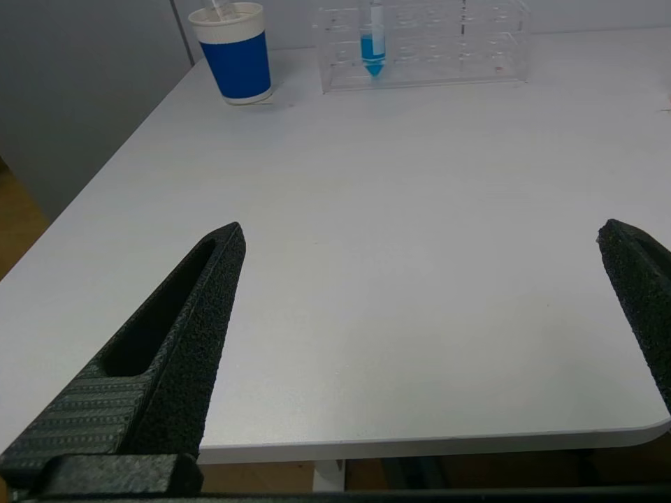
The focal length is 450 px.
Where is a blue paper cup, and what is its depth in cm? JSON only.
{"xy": [233, 37], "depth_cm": 46.5}
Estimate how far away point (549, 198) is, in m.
0.349
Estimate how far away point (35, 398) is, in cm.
24.6
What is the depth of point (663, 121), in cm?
42.7
